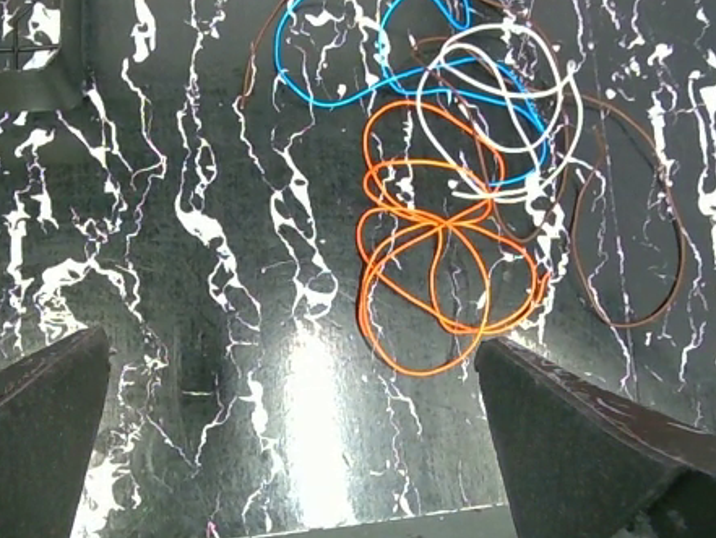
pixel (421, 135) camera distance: 40.1 centimetres
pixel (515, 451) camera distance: 13.1 centimetres
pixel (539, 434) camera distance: 11.9 centimetres
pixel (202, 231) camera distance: 35.7 centimetres
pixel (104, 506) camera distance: 32.5 centimetres
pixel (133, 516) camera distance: 32.8 centimetres
